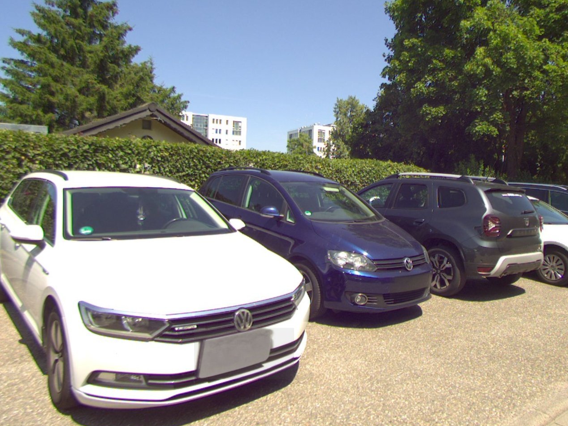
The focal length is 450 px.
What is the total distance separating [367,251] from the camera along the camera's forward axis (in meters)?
4.65

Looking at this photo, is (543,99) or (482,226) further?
(543,99)

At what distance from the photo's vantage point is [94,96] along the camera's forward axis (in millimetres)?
19986

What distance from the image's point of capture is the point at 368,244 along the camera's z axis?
15.4 feet

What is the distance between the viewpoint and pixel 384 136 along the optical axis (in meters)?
24.3

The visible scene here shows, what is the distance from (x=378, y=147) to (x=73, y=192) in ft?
73.2

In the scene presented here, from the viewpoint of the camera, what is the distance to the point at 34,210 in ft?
17.0

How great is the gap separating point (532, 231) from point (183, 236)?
15.8 feet

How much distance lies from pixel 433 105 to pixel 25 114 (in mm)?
16659

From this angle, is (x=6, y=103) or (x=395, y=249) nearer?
(x=395, y=249)

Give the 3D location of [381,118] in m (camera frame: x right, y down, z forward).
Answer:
(5.59, -5.19, 24.89)

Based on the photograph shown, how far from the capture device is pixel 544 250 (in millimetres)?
6215

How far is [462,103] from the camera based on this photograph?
16.6m

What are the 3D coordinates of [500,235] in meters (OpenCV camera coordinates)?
(2.89, 0.29, 5.73)

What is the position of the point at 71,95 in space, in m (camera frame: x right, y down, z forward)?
(-8.70, -4.66, 18.90)

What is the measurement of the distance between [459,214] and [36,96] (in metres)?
19.1

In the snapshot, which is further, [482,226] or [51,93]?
[51,93]

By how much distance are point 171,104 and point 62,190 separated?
24733mm

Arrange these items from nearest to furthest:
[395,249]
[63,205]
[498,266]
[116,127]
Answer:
[63,205] < [395,249] < [498,266] < [116,127]

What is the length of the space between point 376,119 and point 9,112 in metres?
17.5

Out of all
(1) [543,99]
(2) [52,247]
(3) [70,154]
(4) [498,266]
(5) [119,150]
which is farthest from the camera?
(1) [543,99]

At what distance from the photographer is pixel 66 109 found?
64.6ft

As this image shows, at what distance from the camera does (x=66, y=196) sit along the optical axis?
3845 mm
